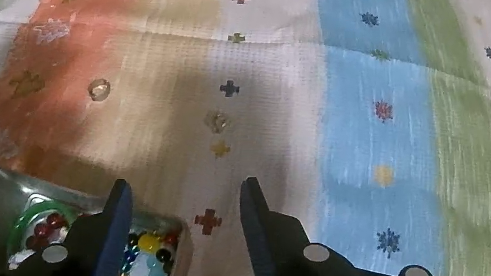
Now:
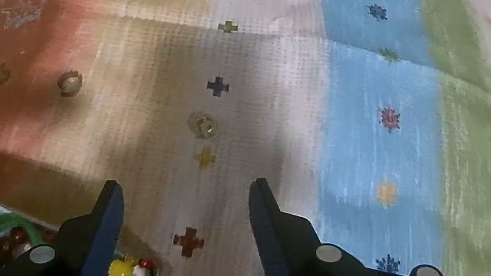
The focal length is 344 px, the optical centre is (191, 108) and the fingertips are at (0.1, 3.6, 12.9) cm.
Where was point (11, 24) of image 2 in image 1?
[43, 40]
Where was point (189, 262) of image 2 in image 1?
[209, 239]
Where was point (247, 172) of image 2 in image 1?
[258, 160]
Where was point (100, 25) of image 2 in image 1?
[124, 40]
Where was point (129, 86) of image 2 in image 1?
[152, 91]
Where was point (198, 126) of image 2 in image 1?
[213, 122]
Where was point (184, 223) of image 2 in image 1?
[204, 205]
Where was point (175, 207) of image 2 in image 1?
[195, 191]
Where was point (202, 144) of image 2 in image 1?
[217, 138]
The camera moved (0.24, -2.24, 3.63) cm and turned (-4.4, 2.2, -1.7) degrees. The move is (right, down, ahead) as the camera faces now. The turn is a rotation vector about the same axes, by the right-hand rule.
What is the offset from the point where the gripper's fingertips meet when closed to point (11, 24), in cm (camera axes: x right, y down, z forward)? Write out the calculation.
Match in image 1: (43, 40)
Lens distortion: too large to triangulate
Depth ≈ 28.2 cm
Right of the camera ≈ -16.7 cm
Down from the camera ≈ -7.9 cm
Offset = (right, down, depth) − fingertips = (-16.7, -7.9, 28.2) − (0.1, 3.6, 12.9) = (-16.8, -11.5, 15.3) cm
Would the fingertips close on that exact spot? no
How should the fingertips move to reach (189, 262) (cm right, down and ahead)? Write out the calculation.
Match in image 1: (209, 239)
Lens distortion: too large to triangulate
Depth ≈ 20.3 cm
Right of the camera ≈ -0.1 cm
Down from the camera ≈ 9.8 cm
Offset = (right, down, depth) − fingertips = (-0.1, 9.8, 20.3) − (0.1, 3.6, 12.9) = (-0.2, 6.2, 7.4) cm
Would the fingertips close on that exact spot? no
